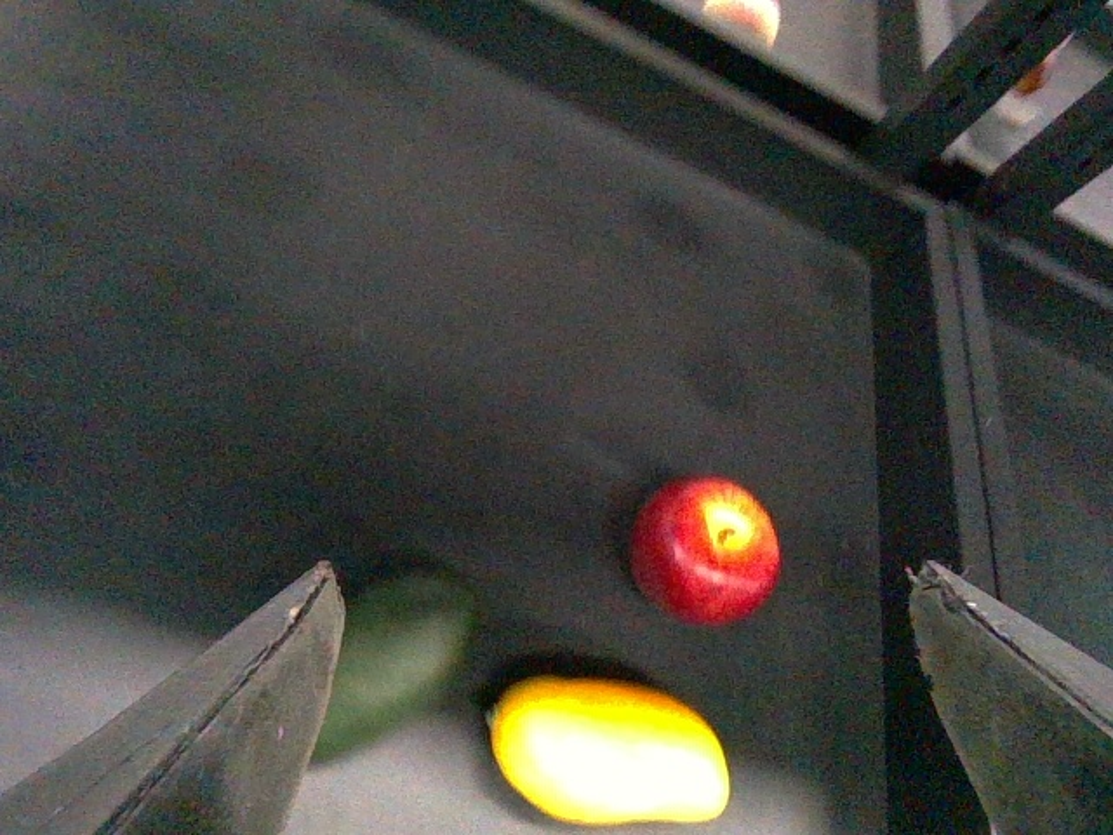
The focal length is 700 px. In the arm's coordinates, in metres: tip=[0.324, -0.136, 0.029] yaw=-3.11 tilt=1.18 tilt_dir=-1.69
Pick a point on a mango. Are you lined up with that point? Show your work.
Mango: at (607, 754)
Where the gripper would land if lowered straight down: (359, 807)
Offset right in the picture ≈ 0.105 m
Offset up in the picture ≈ 0.024 m
Picture right, in the arm's axes = (cos(yaw), sin(yaw)) = (cos(-3.11), sin(-3.11)) = (-1.000, -0.032)
Picture up, in the arm's axes = (-sin(yaw), cos(yaw)) = (0.032, -1.000)
Move = offset right * picture right + offset up * picture up = 0.105 * (-1.000, -0.032) + 0.024 * (0.032, -1.000) = (-0.104, -0.027) m
Target = tip + move = (0.324, -0.136) + (-0.104, -0.027) = (0.220, -0.163) m
Length of the move = sqrt((-0.104)^2 + (-0.027)^2) = 0.107 m
Lined up (within 0.02 m)? 0.107 >= 0.02, so no
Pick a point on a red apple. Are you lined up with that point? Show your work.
Red apple: at (705, 548)
Where the gripper would land if lowered straight down: (359, 807)
Offset right in the picture ≈ 0.157 m
Offset up in the picture ≈ 0.129 m
Picture right, in the arm's axes = (cos(yaw), sin(yaw)) = (cos(-3.11), sin(-3.11)) = (-1.000, -0.032)
Picture up, in the arm's axes = (-sin(yaw), cos(yaw)) = (0.032, -1.000)
Move = offset right * picture right + offset up * picture up = 0.157 * (-1.000, -0.032) + 0.129 * (0.032, -1.000) = (-0.153, -0.134) m
Target = tip + move = (0.324, -0.136) + (-0.153, -0.134) = (0.171, -0.270) m
Length of the move = sqrt((-0.153)^2 + (-0.134)^2) = 0.203 m
Lined up (within 0.02 m)? 0.203 >= 0.02, so no
